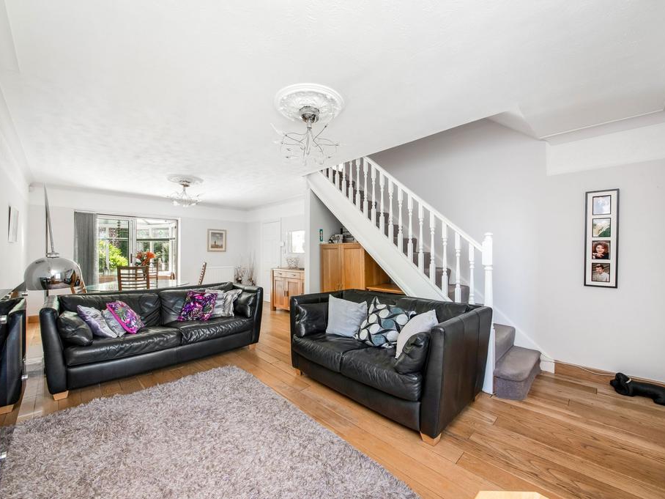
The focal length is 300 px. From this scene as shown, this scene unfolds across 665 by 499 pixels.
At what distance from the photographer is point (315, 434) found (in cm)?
205

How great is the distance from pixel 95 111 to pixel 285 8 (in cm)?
217

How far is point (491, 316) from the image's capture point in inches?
103

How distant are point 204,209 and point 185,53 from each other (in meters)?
6.20

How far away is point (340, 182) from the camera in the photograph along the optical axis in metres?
4.69

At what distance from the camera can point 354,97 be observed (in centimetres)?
240

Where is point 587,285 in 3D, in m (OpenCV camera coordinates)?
(2.58, 0.36, 3.04)

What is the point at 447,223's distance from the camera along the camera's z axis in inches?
124

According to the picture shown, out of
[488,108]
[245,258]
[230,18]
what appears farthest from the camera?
[245,258]

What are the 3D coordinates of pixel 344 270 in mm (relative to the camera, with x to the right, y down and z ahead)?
(185, 323, 4565)

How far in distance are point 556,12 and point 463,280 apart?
2913 millimetres

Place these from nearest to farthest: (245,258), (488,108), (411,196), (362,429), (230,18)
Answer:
(230,18)
(362,429)
(488,108)
(411,196)
(245,258)

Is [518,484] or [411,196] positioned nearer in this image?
[518,484]

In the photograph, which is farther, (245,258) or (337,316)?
(245,258)

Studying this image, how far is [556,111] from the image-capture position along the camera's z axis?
103 inches

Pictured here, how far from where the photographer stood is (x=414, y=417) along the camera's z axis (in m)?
2.04

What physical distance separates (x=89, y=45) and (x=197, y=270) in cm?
625

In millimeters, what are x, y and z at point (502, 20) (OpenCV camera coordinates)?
(889, -1195, 1573)

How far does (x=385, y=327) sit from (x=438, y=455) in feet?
3.35

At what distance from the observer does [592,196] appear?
2988mm

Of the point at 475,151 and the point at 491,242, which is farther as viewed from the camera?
the point at 475,151

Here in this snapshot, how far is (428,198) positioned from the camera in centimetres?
439

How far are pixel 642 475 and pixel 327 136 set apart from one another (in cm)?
345
